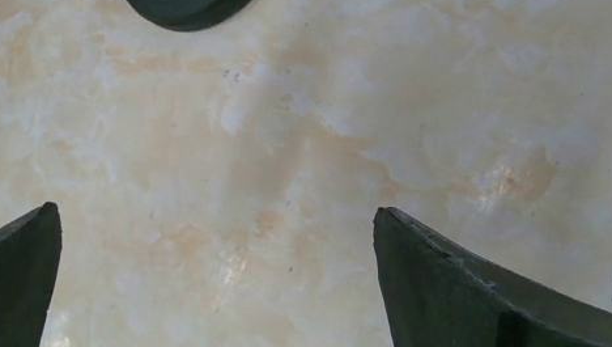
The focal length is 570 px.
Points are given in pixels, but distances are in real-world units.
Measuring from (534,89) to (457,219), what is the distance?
5.6 centimetres

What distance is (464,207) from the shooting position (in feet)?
0.75

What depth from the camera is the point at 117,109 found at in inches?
12.37

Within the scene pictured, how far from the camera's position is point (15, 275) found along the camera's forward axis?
109mm

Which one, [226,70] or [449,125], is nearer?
[449,125]

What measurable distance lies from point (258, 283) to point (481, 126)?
0.397ft

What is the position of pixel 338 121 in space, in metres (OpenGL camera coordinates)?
(0.013, 0.023, -0.252)

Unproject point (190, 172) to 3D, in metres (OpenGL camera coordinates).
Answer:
(-0.060, 0.001, -0.288)

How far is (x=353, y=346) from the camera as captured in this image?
24.6 centimetres

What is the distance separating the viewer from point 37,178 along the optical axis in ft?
1.13

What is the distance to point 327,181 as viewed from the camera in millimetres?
254

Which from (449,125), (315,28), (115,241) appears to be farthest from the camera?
(115,241)

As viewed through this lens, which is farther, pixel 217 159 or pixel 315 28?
pixel 217 159

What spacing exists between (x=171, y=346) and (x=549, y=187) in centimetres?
19.2

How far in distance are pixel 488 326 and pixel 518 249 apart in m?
0.14

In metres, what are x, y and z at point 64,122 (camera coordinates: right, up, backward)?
(-0.150, 0.031, -0.334)

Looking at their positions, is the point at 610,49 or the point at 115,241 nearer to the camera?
the point at 610,49

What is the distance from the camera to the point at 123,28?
314mm

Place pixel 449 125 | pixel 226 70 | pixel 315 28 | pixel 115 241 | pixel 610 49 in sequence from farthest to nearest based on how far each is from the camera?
pixel 115 241 → pixel 226 70 → pixel 315 28 → pixel 449 125 → pixel 610 49

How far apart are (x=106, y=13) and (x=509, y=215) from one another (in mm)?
244

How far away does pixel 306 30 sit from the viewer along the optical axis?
26.0 cm

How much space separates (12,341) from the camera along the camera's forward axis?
10.8 cm

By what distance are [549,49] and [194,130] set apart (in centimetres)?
16.5
